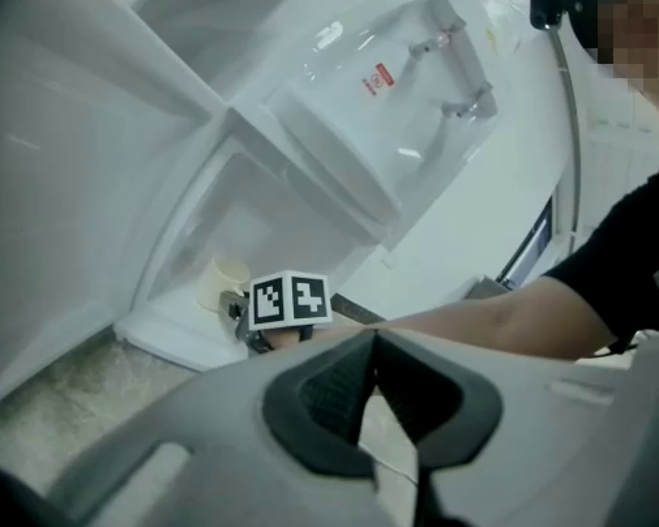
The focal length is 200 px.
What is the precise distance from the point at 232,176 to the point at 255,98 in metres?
0.179

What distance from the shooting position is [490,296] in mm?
1034

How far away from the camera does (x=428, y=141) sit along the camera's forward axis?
23.3 centimetres

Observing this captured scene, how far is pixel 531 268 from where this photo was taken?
223.9 cm

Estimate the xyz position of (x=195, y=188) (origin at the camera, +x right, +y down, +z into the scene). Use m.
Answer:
(-0.163, -0.083, 0.207)

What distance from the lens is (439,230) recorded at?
858 millimetres

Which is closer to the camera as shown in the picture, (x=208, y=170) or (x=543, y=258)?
(x=208, y=170)

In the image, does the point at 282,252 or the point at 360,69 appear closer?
the point at 360,69

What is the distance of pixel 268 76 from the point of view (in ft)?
0.455

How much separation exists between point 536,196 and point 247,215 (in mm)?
2054

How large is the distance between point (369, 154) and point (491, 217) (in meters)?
1.189

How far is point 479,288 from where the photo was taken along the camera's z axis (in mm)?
1131

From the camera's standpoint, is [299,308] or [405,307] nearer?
[299,308]

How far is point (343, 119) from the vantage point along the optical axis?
0.652ft

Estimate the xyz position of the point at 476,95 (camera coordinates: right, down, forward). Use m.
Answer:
(0.230, -0.269, 0.189)

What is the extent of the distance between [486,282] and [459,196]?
708 millimetres

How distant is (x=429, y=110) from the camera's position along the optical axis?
20.9 cm

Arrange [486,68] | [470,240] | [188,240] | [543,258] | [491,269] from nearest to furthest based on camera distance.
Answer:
[486,68] < [188,240] < [470,240] < [491,269] < [543,258]

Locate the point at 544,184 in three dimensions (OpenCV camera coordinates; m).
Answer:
(1.874, -0.639, 1.004)

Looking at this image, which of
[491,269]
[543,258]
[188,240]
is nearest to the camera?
[188,240]

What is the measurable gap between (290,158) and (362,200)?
9.3 cm

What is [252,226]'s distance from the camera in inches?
14.68

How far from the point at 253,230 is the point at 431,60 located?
1.373 feet
